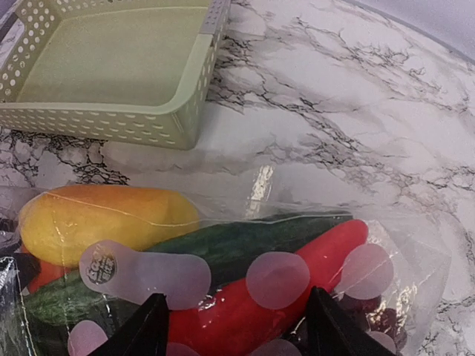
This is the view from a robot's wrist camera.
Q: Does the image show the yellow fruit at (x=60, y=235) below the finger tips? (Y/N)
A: N.
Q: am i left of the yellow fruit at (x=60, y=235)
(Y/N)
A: N
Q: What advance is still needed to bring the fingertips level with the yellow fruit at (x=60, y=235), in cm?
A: The forward distance from the fingertips along the approach axis to the yellow fruit at (x=60, y=235) is 3.3 cm.
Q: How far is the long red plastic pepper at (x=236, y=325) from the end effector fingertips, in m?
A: The separation between the fingertips and the long red plastic pepper at (x=236, y=325) measures 0.010 m.
